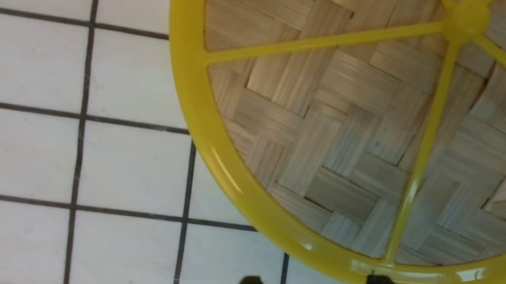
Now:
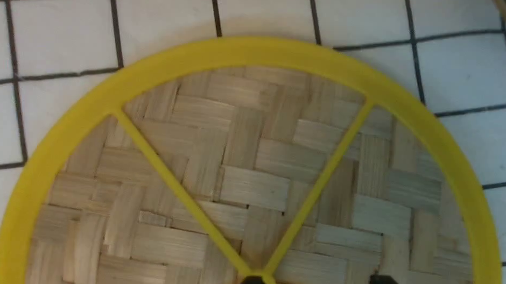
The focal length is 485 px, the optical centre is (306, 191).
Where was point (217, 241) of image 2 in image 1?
out of view
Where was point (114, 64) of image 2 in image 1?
out of view
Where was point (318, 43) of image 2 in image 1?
out of view
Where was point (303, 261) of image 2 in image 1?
[503, 20]
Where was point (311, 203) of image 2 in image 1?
out of view
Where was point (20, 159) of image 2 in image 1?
out of view
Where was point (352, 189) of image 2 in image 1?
out of view
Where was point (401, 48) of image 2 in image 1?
out of view
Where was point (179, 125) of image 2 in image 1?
out of view
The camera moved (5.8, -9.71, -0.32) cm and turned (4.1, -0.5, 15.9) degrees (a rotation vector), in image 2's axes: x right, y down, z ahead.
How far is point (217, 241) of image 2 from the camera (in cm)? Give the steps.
Same point in image 1: out of view, so can't triangulate
Depth ≈ 18.7 cm
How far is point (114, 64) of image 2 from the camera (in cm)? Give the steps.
Same point in image 1: out of view, so can't triangulate
Depth ≈ 21.9 cm
